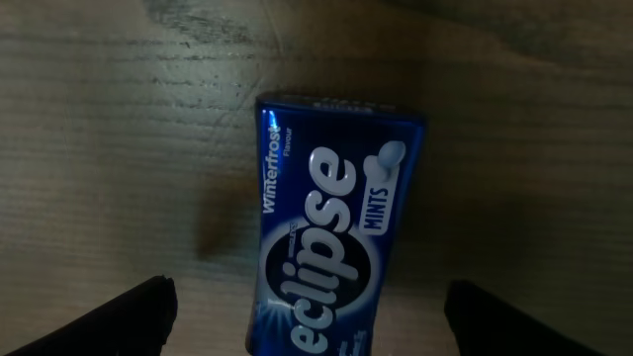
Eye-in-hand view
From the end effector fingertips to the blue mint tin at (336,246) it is 27mm.
